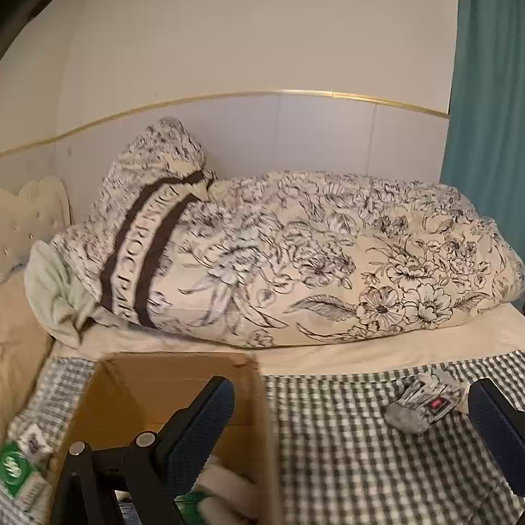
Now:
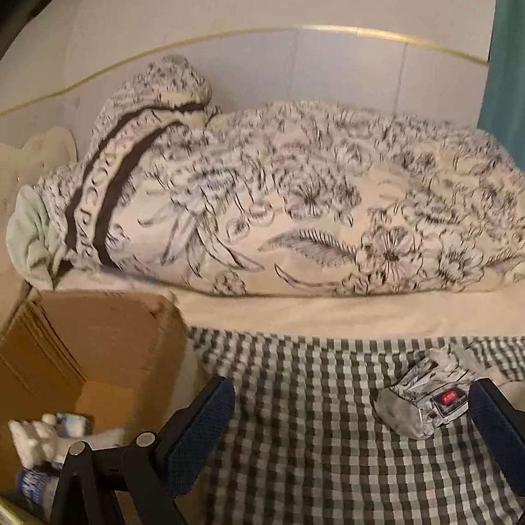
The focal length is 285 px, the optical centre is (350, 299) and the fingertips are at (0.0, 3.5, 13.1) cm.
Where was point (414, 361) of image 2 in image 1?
[407, 384]
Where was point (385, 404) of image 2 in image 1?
[393, 413]
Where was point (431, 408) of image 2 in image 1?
[424, 411]
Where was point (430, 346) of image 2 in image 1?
[418, 372]
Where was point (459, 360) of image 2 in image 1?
[439, 379]
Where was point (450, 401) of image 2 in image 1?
[436, 406]
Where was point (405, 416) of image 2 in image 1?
[408, 419]
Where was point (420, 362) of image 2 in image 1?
[412, 383]
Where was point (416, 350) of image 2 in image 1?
[407, 376]
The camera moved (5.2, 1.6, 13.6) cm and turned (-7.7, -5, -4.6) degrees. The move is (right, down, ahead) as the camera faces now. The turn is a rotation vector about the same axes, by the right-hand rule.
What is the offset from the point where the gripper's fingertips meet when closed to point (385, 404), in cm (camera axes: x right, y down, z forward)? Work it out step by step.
Same point in image 1: (393, 413)
Lens distortion: too large to triangulate
Depth ≈ 28.3 cm
Right of the camera ≈ 3.7 cm
Down from the camera ≈ 11.0 cm
Offset = (right, down, depth) − fingertips = (3.7, 11.0, 28.3) − (0.0, 3.5, 13.1) = (3.7, 7.5, 15.2) cm
Between the fingers? no
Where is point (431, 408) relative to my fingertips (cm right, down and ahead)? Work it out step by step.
Same point in image 1: (424, 411)
Lens distortion: too large to triangulate
Depth ≈ 25.4 cm
Right of the camera ≈ 7.8 cm
Down from the camera ≈ 10.6 cm
Offset = (right, down, depth) − fingertips = (7.8, 10.6, 25.4) − (0.0, 3.5, 13.1) = (7.8, 7.1, 12.3) cm
Between the fingers? no
